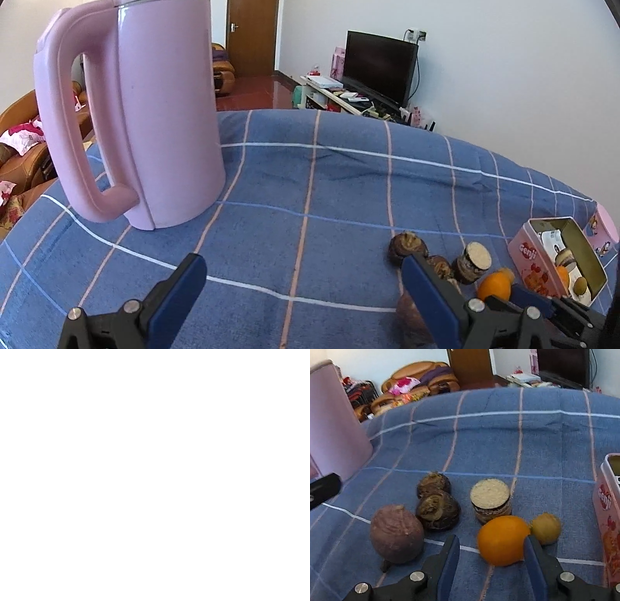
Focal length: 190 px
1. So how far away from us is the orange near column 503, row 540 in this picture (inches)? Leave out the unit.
4.6
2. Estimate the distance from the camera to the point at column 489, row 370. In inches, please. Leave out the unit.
149.4
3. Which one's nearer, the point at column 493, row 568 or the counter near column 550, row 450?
point at column 493, row 568
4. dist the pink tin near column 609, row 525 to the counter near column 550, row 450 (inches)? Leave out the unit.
4.6
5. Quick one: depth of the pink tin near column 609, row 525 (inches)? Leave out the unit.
4.3
